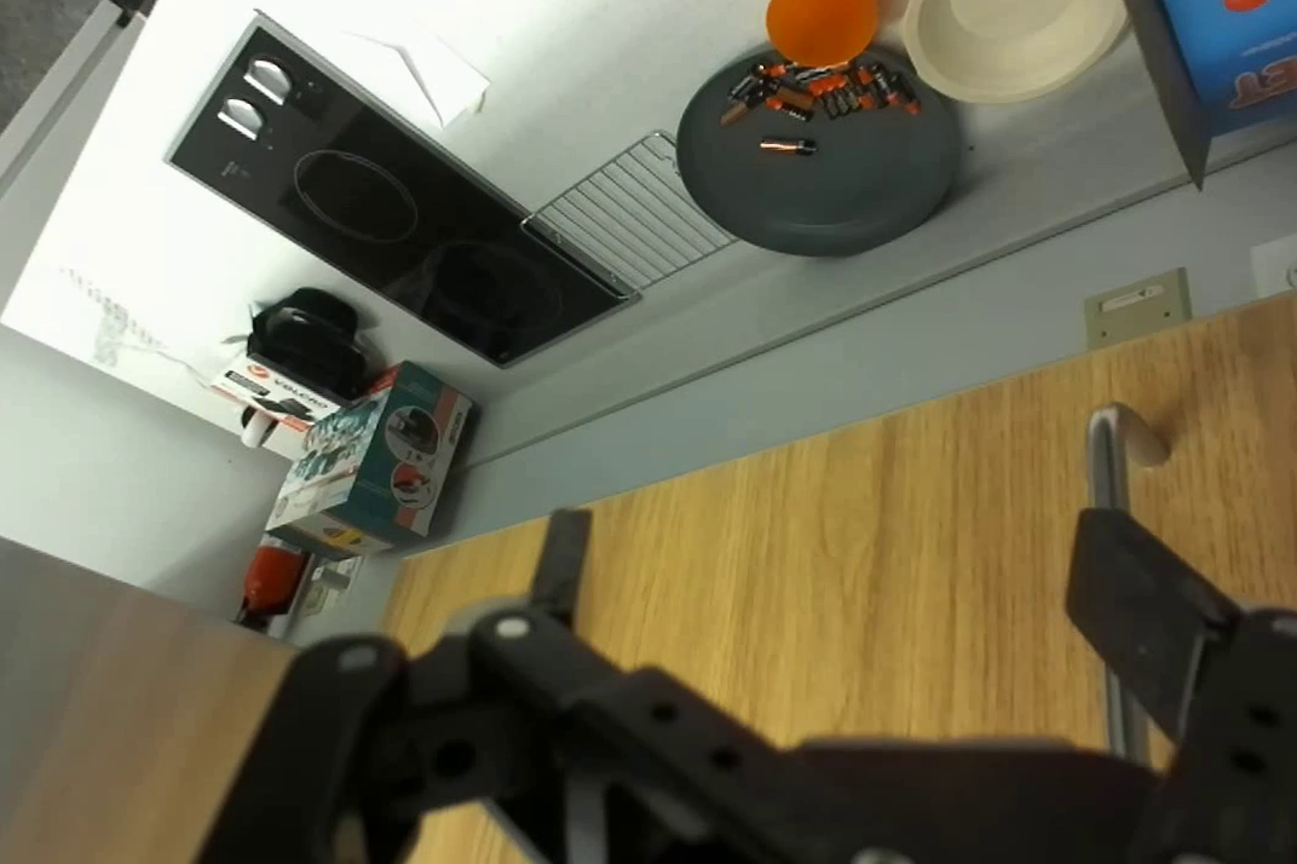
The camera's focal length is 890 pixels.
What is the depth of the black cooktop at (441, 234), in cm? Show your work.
Actual size ≈ 48.3 cm
Edges: (214, 88), (580, 324)
Apparent size = √((580 − 214)² + (324 − 88)²) = 435 px
Depth = focal length × actual size ÷ apparent size = 890 × 48.3 ÷ 435 = 98.8 cm
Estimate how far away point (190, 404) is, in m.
1.630
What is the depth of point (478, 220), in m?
1.019
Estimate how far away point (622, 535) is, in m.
0.370
